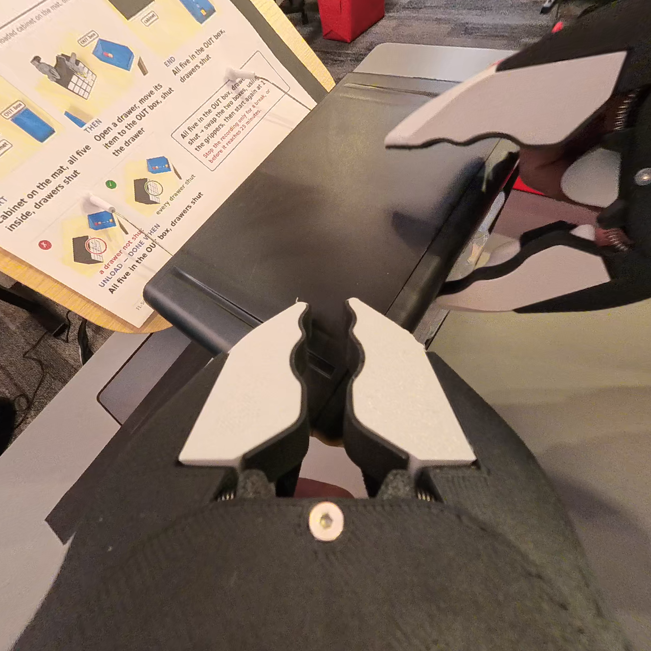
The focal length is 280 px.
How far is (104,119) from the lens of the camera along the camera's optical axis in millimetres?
215

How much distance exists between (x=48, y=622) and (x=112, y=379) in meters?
0.468

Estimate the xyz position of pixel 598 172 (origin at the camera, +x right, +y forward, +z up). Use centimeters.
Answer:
(12.7, 12.9, 7.1)

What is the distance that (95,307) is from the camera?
0.213 m

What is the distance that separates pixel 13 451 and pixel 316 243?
54.4 centimetres

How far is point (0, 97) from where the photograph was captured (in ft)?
0.621

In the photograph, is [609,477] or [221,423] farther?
[609,477]

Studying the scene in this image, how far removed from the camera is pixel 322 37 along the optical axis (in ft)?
7.271

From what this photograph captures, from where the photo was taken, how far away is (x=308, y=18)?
2.410 metres

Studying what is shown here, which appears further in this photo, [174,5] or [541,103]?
[174,5]

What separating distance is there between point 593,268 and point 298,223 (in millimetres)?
154

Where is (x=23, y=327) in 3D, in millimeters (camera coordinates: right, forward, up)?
(-1596, 1495, -14)

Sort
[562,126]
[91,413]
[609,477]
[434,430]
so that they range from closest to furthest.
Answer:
[434,430] → [562,126] → [609,477] → [91,413]

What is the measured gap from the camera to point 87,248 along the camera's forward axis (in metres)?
0.210

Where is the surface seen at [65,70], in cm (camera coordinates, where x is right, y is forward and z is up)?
(-18.7, 20.5, 18.4)

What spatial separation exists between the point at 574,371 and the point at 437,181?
0.280 meters

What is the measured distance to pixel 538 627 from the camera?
1.48 inches

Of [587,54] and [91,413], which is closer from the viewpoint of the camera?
[587,54]

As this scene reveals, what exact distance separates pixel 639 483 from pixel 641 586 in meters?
0.080

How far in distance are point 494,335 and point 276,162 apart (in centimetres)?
30.3

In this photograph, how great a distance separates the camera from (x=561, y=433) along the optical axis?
28.2 cm

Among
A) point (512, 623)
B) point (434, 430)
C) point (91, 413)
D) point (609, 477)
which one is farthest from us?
point (91, 413)

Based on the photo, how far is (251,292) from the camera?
0.533 ft
